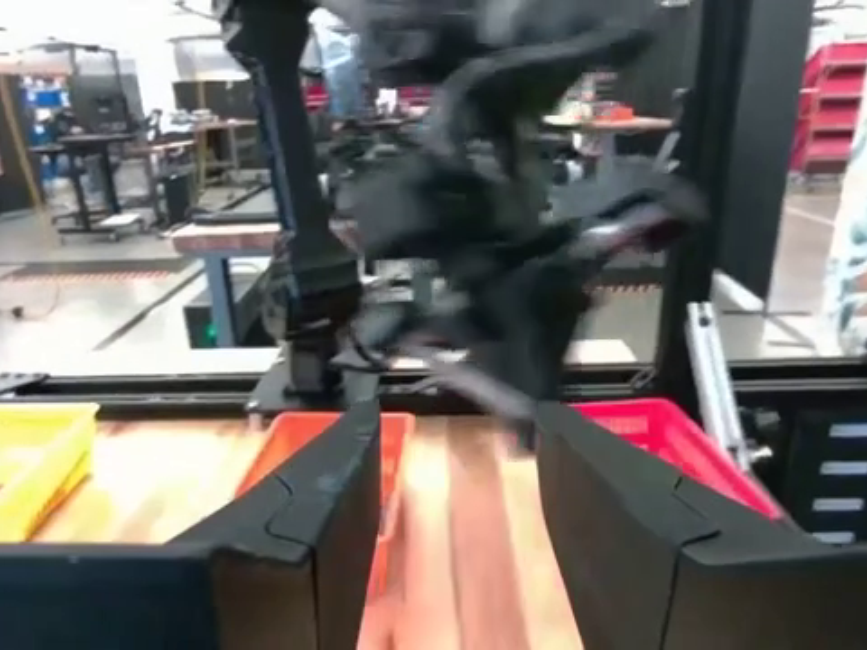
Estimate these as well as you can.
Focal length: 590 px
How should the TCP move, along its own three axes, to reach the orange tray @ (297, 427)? 4.2 in to the left / 7.3 in down / 13.1 in forward
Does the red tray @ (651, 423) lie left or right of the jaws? right
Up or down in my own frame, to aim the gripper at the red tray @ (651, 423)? down
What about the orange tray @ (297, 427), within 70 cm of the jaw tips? yes
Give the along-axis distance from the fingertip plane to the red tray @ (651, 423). ~12.9 in
